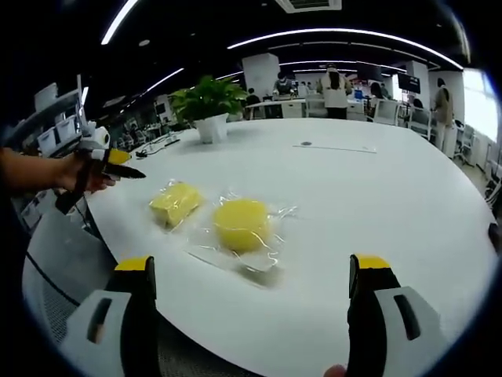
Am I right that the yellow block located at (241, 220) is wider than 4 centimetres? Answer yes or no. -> yes
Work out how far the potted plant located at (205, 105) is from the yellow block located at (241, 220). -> 63.1 centimetres
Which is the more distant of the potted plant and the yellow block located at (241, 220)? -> the potted plant
